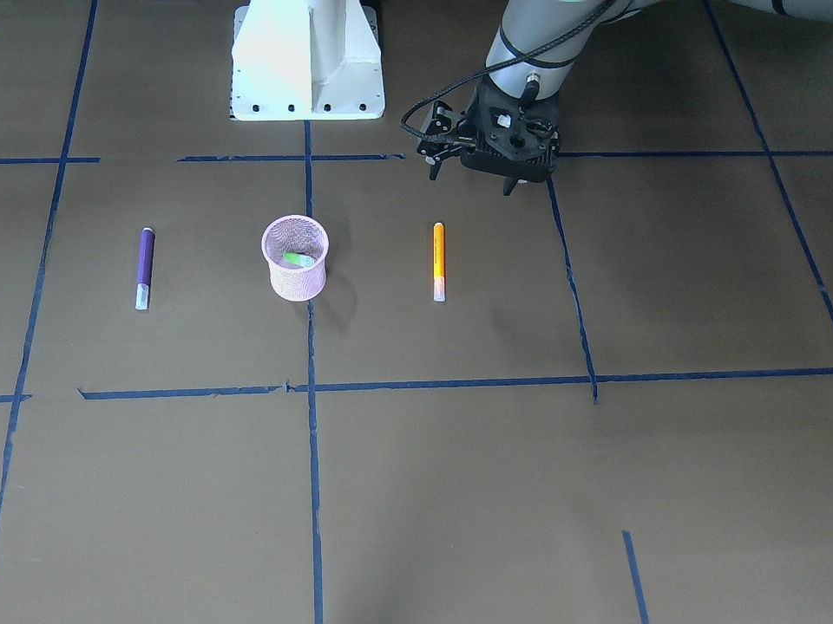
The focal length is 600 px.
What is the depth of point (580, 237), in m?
0.961
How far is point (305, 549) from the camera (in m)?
0.749
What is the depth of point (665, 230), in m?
0.968
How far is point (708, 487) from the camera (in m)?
0.807
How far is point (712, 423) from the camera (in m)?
0.841
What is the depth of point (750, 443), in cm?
83.2
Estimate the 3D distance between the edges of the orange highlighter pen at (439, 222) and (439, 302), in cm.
13.3
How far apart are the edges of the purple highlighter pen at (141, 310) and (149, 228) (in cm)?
13.3
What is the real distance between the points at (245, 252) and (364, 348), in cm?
23.7
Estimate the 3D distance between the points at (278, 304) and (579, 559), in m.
0.527
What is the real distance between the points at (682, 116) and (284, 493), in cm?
94.1
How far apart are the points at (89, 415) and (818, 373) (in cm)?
104.3
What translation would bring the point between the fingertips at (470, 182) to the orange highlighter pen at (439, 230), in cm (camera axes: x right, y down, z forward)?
-0.6, 2.6, 21.9
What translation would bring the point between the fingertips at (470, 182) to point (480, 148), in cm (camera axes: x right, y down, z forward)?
-2.6, 0.9, -17.7
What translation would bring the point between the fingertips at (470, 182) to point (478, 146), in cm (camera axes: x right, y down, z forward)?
-2.8, 0.7, -17.7
